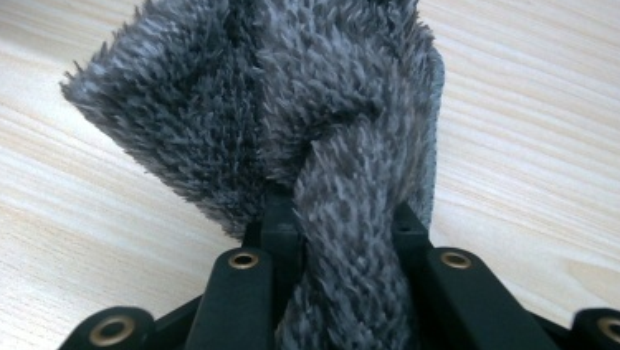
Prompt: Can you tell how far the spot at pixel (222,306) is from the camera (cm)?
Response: The z-distance from the camera to the spot at pixel (222,306) is 5.8 centimeters.

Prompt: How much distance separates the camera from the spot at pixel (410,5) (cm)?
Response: The range from the camera to the spot at pixel (410,5) is 8.4 centimeters.

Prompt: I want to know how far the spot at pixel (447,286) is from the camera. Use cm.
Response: Along the camera's viewing axis, the spot at pixel (447,286) is 6.3 centimeters out.

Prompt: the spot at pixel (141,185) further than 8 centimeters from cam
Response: yes

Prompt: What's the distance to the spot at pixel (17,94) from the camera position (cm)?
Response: From the lens, the spot at pixel (17,94) is about 16.3 centimeters away.

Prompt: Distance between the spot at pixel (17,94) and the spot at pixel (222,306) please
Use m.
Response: Measured in 3D, the distance from the spot at pixel (17,94) to the spot at pixel (222,306) is 0.172 meters.

